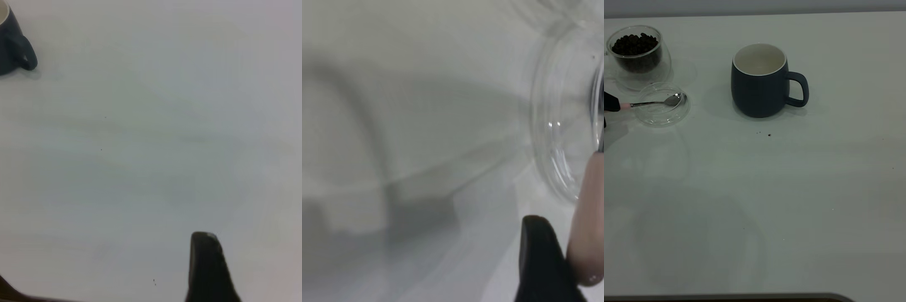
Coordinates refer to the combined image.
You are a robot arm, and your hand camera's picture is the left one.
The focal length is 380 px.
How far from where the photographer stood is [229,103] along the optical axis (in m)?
0.576

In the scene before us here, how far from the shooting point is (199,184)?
50.7 centimetres

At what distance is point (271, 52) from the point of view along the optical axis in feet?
2.069

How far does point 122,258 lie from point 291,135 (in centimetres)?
29.3

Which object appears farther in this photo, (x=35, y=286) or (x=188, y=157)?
(x=188, y=157)

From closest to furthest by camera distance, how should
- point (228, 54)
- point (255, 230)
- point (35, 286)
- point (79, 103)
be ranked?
point (35, 286)
point (255, 230)
point (79, 103)
point (228, 54)

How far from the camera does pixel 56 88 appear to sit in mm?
570

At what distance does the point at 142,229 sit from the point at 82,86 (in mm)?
240

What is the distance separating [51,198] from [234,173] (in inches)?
9.55

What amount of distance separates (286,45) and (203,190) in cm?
30.2

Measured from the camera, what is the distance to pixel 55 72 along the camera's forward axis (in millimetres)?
586

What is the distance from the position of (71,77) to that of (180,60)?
0.173m

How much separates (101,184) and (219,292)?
1.360 feet

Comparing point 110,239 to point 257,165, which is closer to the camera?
point 110,239

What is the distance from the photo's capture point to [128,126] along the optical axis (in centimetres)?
54.6

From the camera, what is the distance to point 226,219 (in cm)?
48.5

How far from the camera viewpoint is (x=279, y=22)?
66.7cm

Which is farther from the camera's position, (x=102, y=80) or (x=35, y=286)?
(x=102, y=80)

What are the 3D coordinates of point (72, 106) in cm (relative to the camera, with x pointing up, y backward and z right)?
(6.5, -55.6, -11.6)

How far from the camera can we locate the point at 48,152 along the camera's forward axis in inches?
20.32

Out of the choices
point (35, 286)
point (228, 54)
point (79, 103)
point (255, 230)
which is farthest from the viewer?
point (228, 54)

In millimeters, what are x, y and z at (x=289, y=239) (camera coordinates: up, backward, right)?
(-107, -478, 168)

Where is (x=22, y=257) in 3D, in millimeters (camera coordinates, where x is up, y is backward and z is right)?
(-125, -445, -152)
